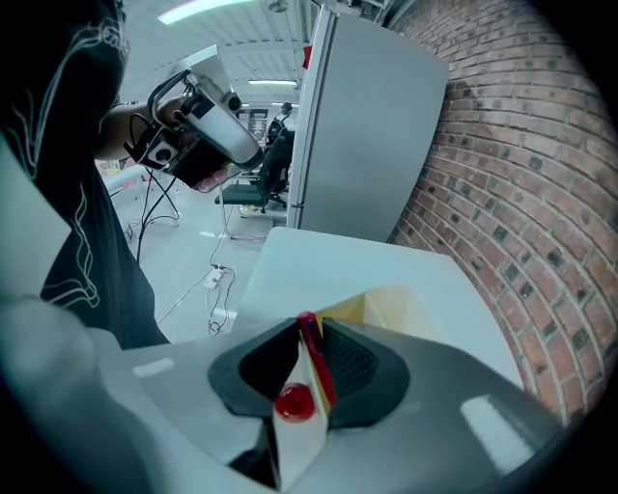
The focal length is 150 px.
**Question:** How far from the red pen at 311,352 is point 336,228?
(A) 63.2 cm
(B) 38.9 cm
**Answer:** A

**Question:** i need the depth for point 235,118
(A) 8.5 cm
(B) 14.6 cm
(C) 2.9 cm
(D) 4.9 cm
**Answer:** A

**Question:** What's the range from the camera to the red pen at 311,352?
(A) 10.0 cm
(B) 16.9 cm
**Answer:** A

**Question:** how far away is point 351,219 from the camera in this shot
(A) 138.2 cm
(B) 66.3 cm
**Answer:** B

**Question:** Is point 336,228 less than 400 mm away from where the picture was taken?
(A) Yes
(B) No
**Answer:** B

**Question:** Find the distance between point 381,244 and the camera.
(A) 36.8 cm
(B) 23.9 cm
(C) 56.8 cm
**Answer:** A

